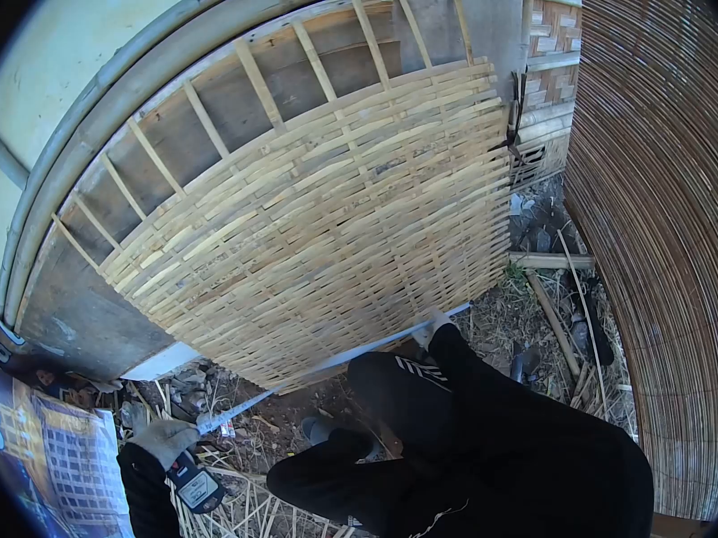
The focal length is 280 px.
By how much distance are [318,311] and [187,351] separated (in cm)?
78.9

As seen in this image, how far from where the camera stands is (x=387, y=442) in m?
0.794

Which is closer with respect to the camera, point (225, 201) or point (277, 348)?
point (225, 201)

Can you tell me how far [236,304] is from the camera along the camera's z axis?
60.1 cm

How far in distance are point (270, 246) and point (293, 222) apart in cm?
6.9

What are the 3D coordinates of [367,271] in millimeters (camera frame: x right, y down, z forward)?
(21, 6, 677)

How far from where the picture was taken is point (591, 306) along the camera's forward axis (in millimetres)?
782

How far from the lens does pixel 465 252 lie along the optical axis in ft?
2.540

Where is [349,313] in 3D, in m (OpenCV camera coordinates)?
(-0.028, 0.121, 0.751)

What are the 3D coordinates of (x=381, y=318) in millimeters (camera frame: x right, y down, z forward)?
(67, 148, 816)

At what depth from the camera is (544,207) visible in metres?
1.021

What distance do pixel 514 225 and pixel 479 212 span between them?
437 millimetres

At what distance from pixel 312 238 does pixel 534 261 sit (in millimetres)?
862

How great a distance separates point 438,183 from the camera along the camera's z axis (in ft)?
1.931

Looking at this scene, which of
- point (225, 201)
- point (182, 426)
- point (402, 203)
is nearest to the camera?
point (182, 426)

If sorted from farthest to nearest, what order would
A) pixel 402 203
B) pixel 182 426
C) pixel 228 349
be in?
pixel 228 349
pixel 402 203
pixel 182 426

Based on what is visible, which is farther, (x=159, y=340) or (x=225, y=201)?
(x=159, y=340)

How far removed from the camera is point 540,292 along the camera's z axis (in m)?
0.894

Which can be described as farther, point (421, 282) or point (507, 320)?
point (507, 320)

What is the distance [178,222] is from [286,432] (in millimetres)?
860

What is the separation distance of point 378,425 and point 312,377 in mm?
291

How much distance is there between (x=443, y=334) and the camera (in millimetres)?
605

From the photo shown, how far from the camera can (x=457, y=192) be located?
2.045 ft
